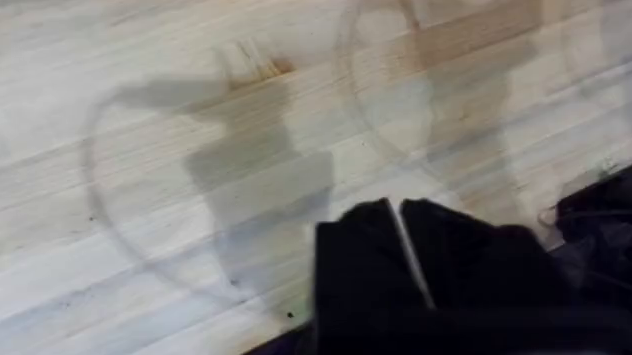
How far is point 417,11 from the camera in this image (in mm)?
435

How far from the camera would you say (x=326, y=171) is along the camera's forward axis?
43.0 cm

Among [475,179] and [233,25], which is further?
[475,179]

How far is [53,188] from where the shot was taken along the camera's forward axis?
13.90 inches

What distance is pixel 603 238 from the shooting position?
527mm

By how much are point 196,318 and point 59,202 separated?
18.7 centimetres

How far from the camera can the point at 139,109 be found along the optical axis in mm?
365

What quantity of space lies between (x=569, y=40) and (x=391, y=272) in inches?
20.96

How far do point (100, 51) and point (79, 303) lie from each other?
0.840ft

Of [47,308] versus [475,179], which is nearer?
[47,308]

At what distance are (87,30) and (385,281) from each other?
0.365 meters

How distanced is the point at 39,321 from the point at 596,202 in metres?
0.722

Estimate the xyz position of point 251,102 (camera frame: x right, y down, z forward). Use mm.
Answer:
(-70, -81, 395)

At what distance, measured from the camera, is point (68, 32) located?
339mm

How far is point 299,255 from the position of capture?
0.436m

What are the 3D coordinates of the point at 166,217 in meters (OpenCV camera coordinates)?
(-0.160, 0.043, 0.387)

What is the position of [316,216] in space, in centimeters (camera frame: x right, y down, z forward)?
(0.1, 4.7, 43.5)

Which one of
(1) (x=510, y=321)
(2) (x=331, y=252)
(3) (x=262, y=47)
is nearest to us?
(1) (x=510, y=321)

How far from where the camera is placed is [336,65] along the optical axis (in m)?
0.416

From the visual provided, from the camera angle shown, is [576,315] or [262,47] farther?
[262,47]

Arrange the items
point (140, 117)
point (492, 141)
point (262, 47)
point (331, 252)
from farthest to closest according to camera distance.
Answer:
point (492, 141) → point (262, 47) → point (140, 117) → point (331, 252)

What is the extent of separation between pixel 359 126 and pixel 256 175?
0.442ft

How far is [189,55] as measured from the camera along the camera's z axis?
37.1cm
